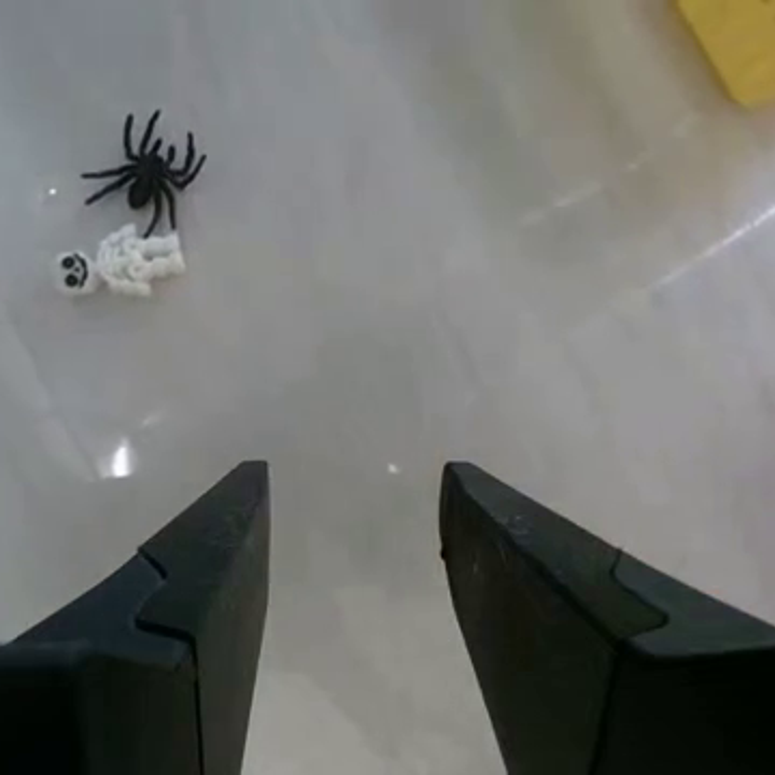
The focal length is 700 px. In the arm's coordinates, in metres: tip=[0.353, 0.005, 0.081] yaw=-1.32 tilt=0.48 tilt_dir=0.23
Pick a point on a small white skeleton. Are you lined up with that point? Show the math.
Small white skeleton: at (117, 263)
Going straight down, the gripper lands at: (341, 490)
Gap right in the picture ≈ -0.060 m
Gap up in the picture ≈ 0.060 m
Picture right, in the arm's axes = (cos(yaw), sin(yaw)) = (cos(-1.32), sin(-1.32)) = (0.248, -0.969)
Picture up, in the arm's axes = (-sin(yaw), cos(yaw)) = (0.969, 0.248)
Move = gap right * picture right + gap up * picture up = -0.060 * (0.248, -0.969) + 0.060 * (0.969, 0.248) = (0.043, 0.073) m
New position = tip + move = (0.353, 0.005) + (0.043, 0.073) = (0.396, 0.078) m
Distance to move = sqrt(0.043^2 + 0.073^2) = 0.085 m
Lined up (within 0.02 m)? 0.085 >= 0.02, so no
